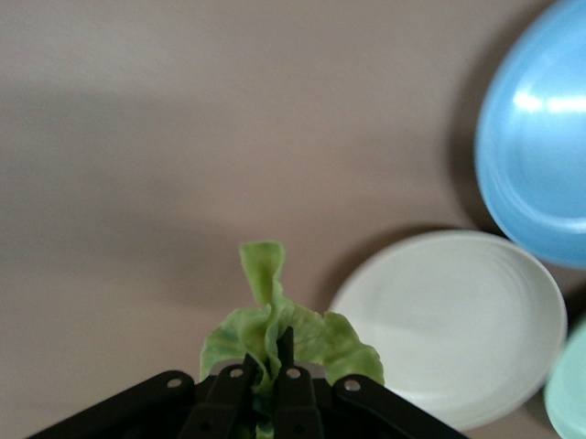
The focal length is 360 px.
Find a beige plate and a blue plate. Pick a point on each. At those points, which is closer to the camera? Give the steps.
Beige plate: pixel (458, 324), depth ≈ 30.7 cm
Blue plate: pixel (540, 137), depth ≈ 25.3 cm
Compare the depths: 25.3 < 30.7
Answer: blue plate
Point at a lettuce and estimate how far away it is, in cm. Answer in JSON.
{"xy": [276, 334], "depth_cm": 14.0}
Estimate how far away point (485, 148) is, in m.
0.247
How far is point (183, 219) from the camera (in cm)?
28.7
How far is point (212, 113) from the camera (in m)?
0.261
